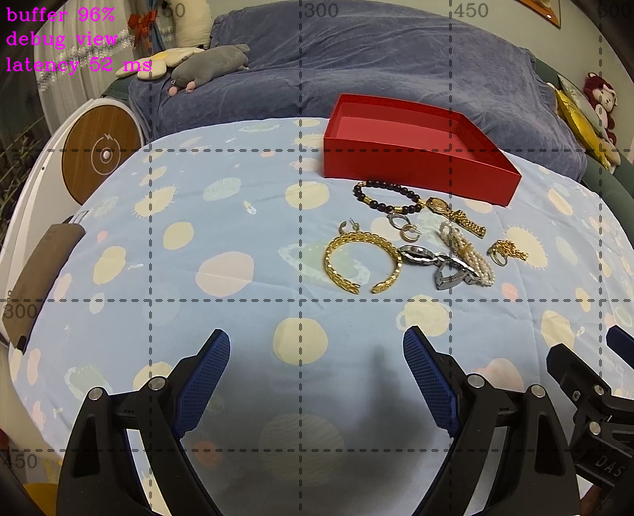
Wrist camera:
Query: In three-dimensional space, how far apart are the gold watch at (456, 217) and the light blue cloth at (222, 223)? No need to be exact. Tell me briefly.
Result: Roughly 0.23 meters in a straight line.
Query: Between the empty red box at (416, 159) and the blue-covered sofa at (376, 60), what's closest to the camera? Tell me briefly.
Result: The empty red box, it seems.
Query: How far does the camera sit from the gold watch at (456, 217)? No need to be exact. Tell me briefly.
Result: It's 0.22 meters away.
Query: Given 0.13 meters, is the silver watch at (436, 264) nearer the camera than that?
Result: No
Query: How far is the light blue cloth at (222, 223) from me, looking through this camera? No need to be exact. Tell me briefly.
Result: Around 0.22 meters.
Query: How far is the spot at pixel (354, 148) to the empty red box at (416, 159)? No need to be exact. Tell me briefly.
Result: Straight line: 0.07 meters.
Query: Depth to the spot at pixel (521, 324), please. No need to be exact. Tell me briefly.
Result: The camera is 0.15 meters from the spot at pixel (521, 324).
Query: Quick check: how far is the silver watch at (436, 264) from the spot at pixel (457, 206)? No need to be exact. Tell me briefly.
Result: It comes to 0.10 meters.
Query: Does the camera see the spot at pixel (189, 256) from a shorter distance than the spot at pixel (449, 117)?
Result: Yes
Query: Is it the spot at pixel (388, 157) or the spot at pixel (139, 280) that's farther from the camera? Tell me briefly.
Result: I think the spot at pixel (388, 157).
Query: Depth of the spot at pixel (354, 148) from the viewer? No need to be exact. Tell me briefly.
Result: It's about 0.23 meters away.
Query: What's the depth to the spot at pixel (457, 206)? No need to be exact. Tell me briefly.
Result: About 0.24 meters.
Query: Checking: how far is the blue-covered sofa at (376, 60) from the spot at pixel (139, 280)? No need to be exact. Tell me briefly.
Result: Close to 1.27 meters.
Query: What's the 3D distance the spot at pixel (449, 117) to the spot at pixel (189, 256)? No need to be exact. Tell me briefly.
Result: Just about 0.49 meters.
